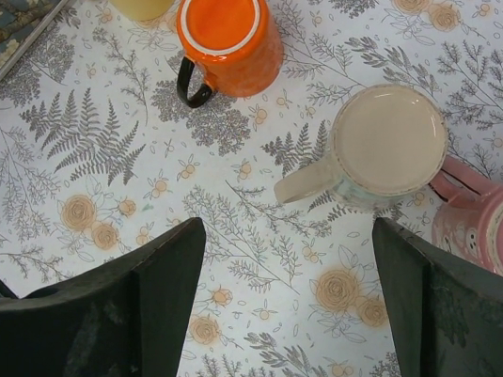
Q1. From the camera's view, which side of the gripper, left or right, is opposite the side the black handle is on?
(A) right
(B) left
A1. (A) right

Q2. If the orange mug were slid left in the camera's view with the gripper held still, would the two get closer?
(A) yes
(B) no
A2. (B) no

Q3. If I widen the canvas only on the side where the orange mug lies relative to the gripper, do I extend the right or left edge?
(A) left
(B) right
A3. (A) left

